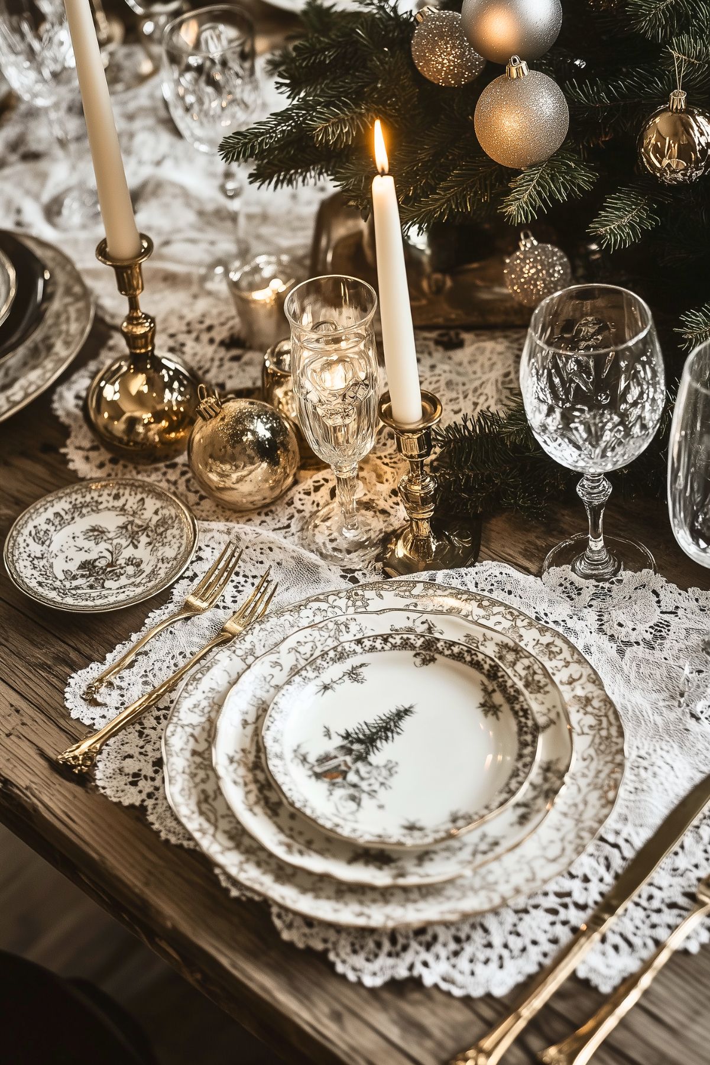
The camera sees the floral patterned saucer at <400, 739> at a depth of 94.2 centimetres.
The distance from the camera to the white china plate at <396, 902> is 86.4 centimetres.
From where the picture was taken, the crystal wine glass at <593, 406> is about 101.3 centimetres away.
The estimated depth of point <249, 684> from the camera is 97.1 centimetres.
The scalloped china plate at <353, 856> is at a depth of 88.4 centimetres.
